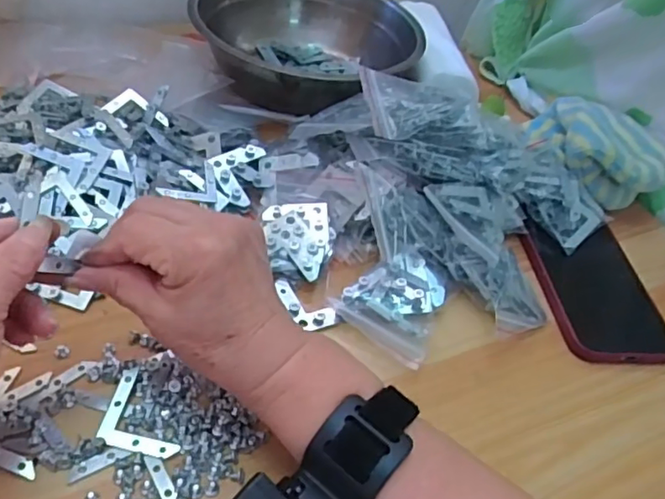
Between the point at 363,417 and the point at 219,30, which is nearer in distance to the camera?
the point at 363,417

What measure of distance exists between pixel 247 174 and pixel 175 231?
191mm

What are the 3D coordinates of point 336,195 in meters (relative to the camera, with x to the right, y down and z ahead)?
(0.003, -0.040, 0.431)

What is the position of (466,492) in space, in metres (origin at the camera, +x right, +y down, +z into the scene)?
(0.057, 0.104, 0.249)

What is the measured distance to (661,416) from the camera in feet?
1.184

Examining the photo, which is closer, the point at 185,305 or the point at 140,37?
the point at 185,305

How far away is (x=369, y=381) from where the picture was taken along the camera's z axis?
0.276 metres

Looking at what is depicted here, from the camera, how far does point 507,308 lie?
0.392 metres

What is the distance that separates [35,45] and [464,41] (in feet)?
1.523

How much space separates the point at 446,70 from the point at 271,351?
0.389 metres

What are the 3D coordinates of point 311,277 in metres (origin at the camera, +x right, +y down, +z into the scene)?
(-0.014, 0.019, 0.383)

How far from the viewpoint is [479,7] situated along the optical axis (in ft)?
2.103

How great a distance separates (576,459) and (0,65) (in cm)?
54.2

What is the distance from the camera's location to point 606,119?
1.709ft

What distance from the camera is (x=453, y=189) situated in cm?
41.9

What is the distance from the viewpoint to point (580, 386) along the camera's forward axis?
1.224 ft

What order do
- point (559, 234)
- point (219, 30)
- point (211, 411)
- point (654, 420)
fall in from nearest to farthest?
point (211, 411), point (654, 420), point (559, 234), point (219, 30)

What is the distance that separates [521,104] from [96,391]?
0.500 meters

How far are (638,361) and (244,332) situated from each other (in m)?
0.277

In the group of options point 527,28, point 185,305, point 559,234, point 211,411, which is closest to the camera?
point 185,305

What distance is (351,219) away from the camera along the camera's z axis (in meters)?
0.419

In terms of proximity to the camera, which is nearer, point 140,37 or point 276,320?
point 276,320

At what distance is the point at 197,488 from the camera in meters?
0.283
